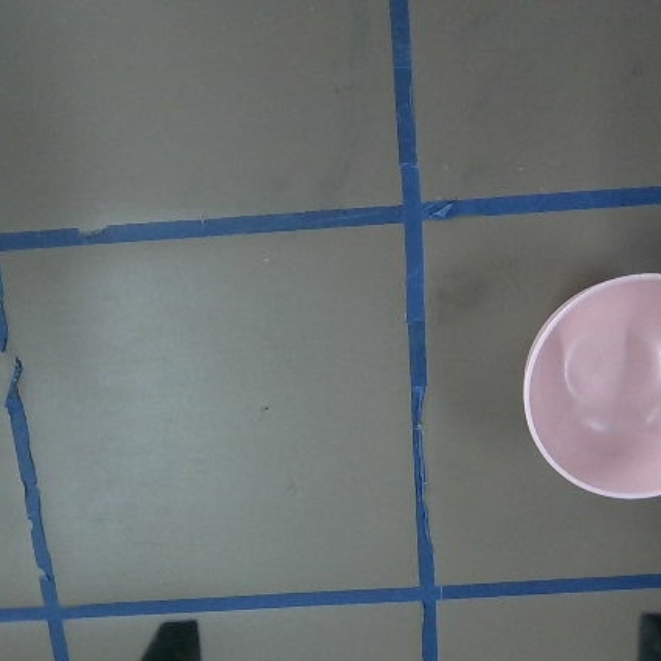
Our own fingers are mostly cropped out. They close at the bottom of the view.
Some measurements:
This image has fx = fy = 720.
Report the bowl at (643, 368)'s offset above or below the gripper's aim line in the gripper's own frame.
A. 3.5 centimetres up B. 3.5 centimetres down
A
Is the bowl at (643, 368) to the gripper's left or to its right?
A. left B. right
B
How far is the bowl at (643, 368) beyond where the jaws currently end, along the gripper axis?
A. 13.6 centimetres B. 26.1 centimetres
B
